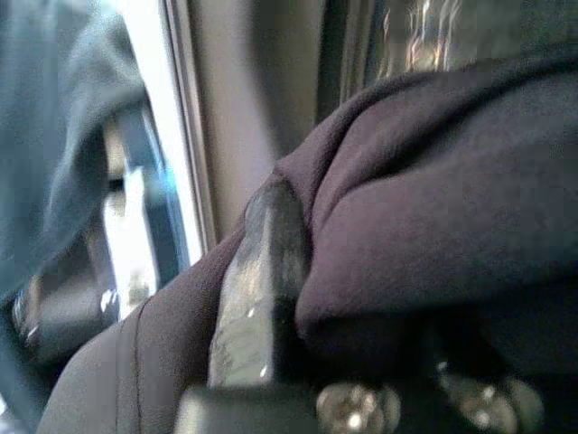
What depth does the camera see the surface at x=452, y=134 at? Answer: About 0.057 m
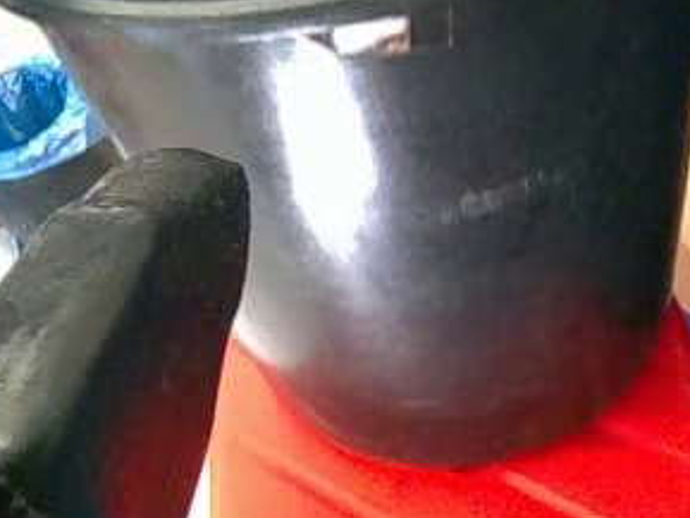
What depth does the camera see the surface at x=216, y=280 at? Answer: About 0.089 m
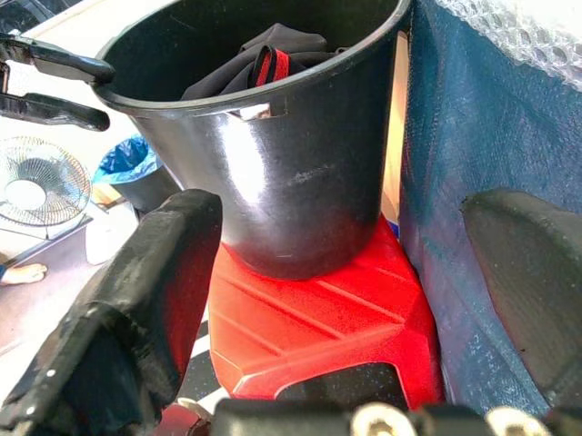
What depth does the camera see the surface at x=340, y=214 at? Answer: About 0.374 m
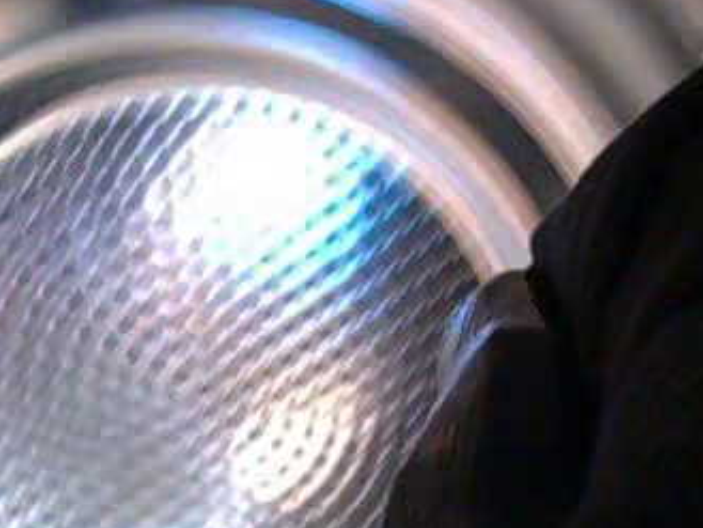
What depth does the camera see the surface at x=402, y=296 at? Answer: About 0.447 m
